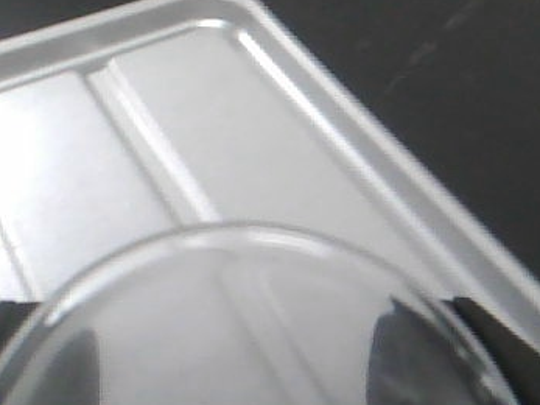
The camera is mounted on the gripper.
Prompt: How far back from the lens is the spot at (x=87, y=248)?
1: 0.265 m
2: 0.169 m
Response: 2

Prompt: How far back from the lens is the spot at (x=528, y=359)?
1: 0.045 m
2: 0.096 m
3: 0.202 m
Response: 2

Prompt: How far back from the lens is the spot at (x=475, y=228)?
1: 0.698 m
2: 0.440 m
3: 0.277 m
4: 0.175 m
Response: 4

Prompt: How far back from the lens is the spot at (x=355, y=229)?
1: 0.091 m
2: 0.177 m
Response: 2

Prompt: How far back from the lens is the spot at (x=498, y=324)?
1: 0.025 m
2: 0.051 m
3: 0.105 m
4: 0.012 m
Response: 3

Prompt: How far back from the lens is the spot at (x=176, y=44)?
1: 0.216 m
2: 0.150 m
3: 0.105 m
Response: 1

